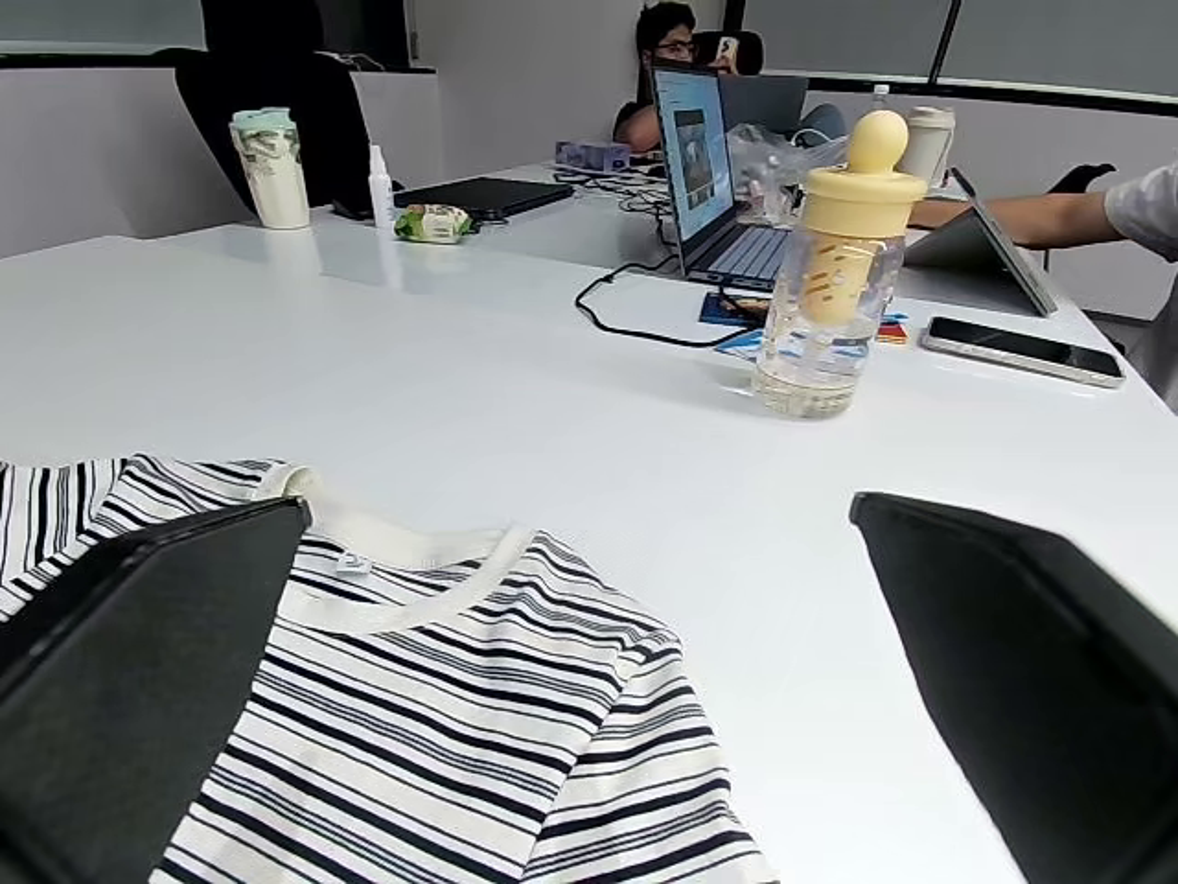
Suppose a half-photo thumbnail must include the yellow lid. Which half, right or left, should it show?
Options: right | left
right

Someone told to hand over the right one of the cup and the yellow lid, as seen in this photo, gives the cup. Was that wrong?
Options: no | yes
yes

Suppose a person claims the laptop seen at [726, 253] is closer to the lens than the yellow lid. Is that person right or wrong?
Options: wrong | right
wrong

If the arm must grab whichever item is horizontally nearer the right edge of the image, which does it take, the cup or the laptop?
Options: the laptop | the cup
the laptop

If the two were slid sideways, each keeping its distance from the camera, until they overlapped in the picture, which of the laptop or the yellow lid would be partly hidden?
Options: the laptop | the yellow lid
the laptop

